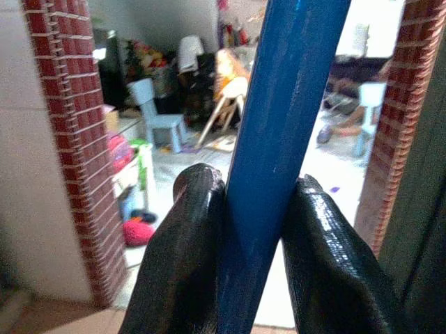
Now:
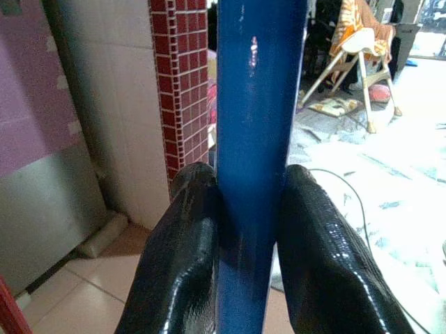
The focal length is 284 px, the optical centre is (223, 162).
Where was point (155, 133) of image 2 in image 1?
[58, 190]
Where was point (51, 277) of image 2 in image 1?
out of view
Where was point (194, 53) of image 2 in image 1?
[90, 111]
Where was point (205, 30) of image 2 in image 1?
[100, 89]
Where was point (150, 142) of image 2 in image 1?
[52, 202]
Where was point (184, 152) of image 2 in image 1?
[91, 205]
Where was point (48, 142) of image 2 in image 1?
out of view
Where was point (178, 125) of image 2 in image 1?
[81, 180]
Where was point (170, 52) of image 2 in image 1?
[65, 112]
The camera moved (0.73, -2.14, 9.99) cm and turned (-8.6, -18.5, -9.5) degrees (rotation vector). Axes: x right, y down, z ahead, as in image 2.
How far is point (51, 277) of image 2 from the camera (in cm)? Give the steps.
In image 1: out of view, so can't triangulate
Depth ≈ 98.9 cm
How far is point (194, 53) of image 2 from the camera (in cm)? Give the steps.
In image 1: (90, 111)
Lens distortion: small
Without the rotation = (90, 111) rotated by (8.6, 18.5, 9.5) degrees = (200, 59)
Parallax in x = 200 − 194 = 6 px, too small to triangulate
Depth ≈ 79.6 cm
